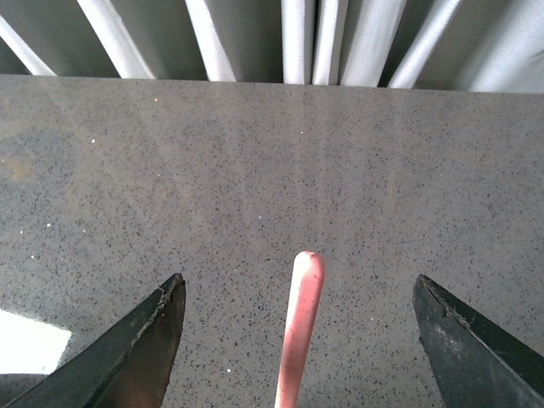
**Question:** Can you see whether the spot at pixel (x=238, y=133) or the spot at pixel (x=37, y=367) is farther from the camera?
**Answer:** spot at pixel (x=238, y=133)

**Question:** Along the viewing direction, how far away is the spot at pixel (x=349, y=195)? (in inches) Digits only.
**Answer:** 13.1

**Question:** Depth of the spot at pixel (x=44, y=365) from the viewer? (in inches) Digits only.
**Answer:** 10.7

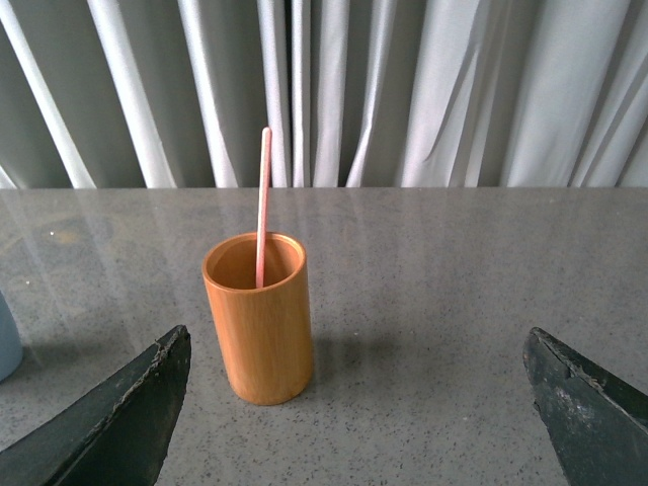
**Question:** Can you see whether the spot at pixel (x=464, y=412) or the spot at pixel (x=588, y=147) is farther from the camera?
**Answer:** spot at pixel (x=588, y=147)

**Question:** Along the viewing direction, how far away is the spot at pixel (x=432, y=333)? (in inches) Digits only.
**Answer:** 16.5

**Question:** Depth of the spot at pixel (x=632, y=431) from the viewer? (in inches) Digits only.
**Answer:** 2.7

